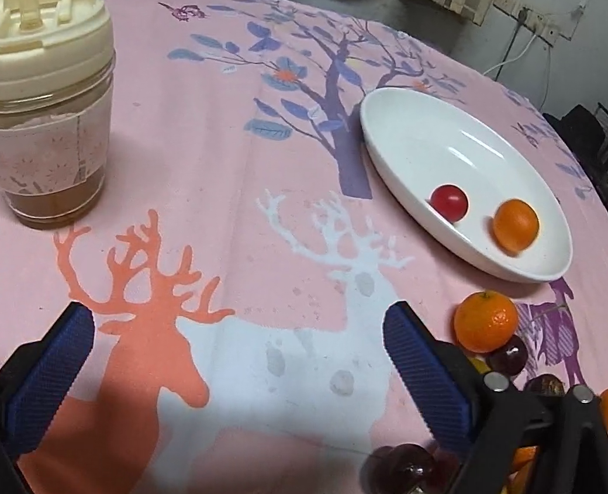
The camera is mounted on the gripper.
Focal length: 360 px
* **closer: pixel (458,239) or pixel (224,418):** Pixel (224,418)
* **measured distance pixel (224,418) to pixel (205,62):** 0.323 m
* **3D dist pixel (458,239) to pixel (99,449):** 0.231 m
* **pixel (99,449) distance from viewpoint:** 0.113 m
* **farther from viewpoint pixel (332,153) vs pixel (382,455):** Pixel (332,153)
